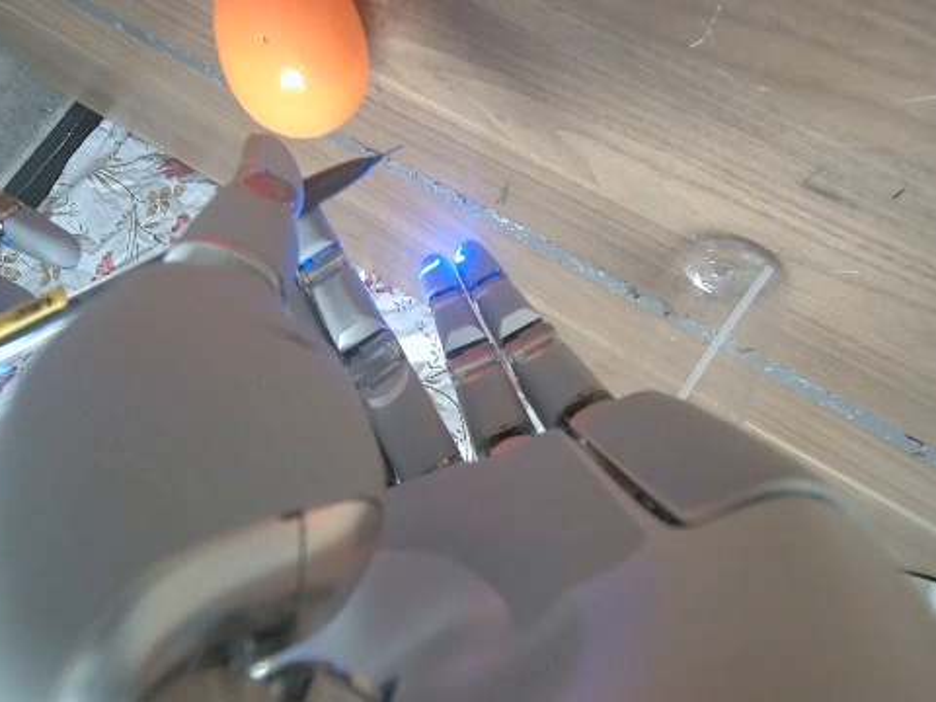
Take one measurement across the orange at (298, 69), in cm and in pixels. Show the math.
Actual size ≈ 7.0 cm
Edge pixels: (223, 69), (367, 69)
Size in the image = 367 - 223 = 144 px
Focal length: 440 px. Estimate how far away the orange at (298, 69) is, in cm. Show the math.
Distance = focal length * actual size / size in the image = 440 * 7.0 / 144 = 21.4 cm
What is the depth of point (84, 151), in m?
0.665
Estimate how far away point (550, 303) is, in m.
0.392
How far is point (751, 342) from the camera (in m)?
0.287
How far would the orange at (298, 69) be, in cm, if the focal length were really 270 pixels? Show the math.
Distance = focal length * actual size / size in the image = 270 * 7.0 / 144 = 13.1 cm
